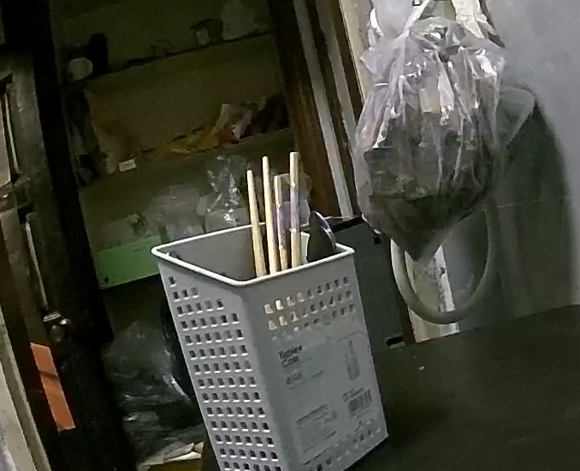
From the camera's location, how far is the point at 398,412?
497 mm

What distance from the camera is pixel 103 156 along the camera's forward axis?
2.192 m

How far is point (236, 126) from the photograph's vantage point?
2.227m

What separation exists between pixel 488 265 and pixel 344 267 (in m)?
0.560

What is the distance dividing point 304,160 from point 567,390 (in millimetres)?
1834

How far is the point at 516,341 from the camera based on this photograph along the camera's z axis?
2.049 ft

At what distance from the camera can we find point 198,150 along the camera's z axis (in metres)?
2.216

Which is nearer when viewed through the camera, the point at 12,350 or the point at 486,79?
the point at 486,79

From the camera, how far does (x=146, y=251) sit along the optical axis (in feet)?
6.996

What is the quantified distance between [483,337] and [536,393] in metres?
0.231

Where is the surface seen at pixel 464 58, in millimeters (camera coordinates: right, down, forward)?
(196, -215, 712)

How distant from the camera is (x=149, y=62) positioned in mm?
2229

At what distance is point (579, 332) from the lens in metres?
0.600

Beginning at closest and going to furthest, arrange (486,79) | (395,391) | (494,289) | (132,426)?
(395,391) < (486,79) < (494,289) < (132,426)

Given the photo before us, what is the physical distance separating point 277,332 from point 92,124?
2007 millimetres

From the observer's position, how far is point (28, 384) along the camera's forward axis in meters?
1.018

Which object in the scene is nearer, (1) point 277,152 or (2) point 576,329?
(2) point 576,329

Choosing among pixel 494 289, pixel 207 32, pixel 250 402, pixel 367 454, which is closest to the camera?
pixel 250 402

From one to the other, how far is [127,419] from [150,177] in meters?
0.866

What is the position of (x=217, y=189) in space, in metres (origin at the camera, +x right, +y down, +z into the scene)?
(-0.256, -0.167, 2.246)

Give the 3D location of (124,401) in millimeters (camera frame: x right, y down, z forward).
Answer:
(-500, 467, 1797)

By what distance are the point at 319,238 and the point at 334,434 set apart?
140mm

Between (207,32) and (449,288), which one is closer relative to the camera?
(449,288)
